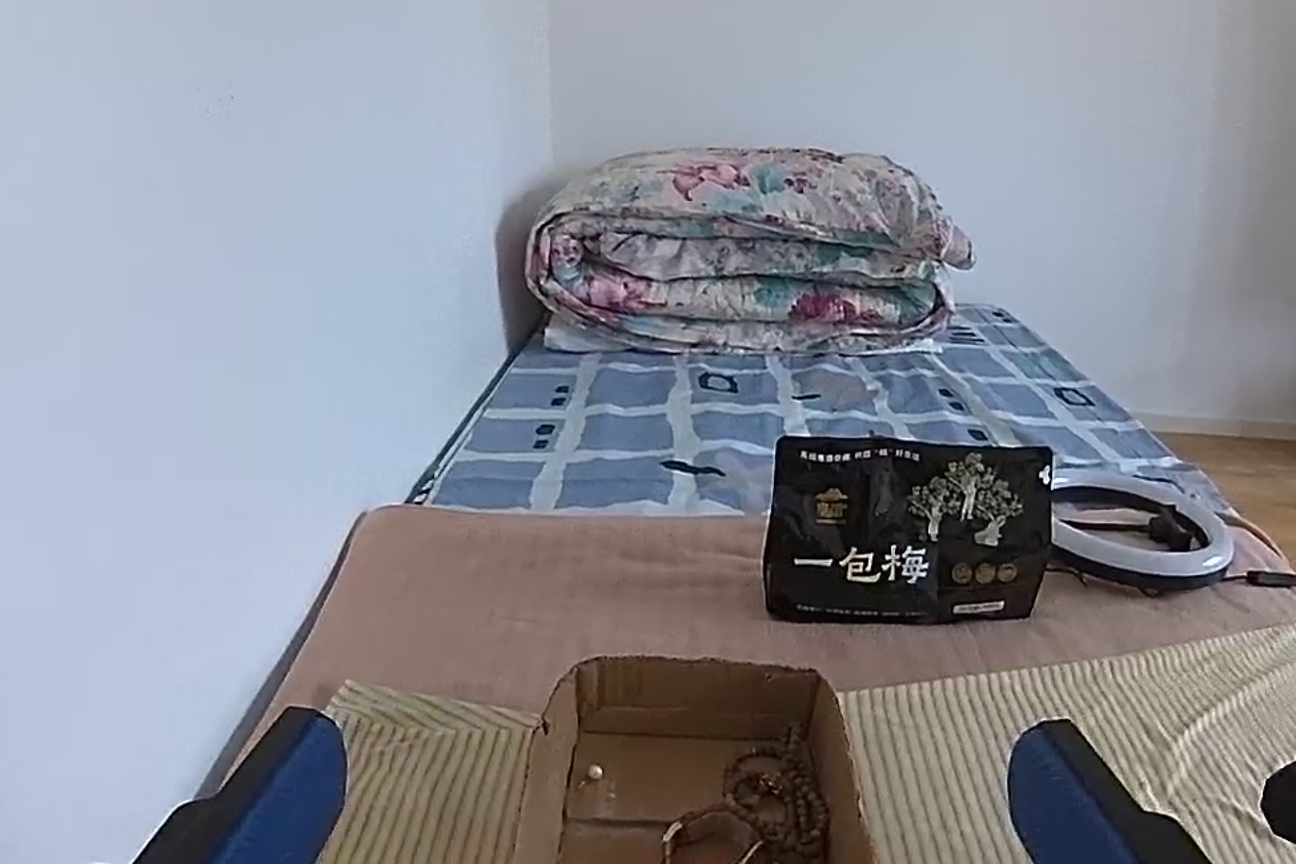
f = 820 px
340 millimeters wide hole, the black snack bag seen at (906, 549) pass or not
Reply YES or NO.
YES.
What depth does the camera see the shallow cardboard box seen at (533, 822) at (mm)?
From the lens, the shallow cardboard box seen at (533, 822) is about 409 millimeters away.
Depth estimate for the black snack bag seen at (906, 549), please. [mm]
From the viewpoint of this photo, the black snack bag seen at (906, 549) is 639 millimeters away.
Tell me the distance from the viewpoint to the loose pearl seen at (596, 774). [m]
The distance from the camera to the loose pearl seen at (596, 774) is 0.489 meters.
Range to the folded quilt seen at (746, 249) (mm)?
The folded quilt seen at (746, 249) sits 1300 millimeters from the camera.
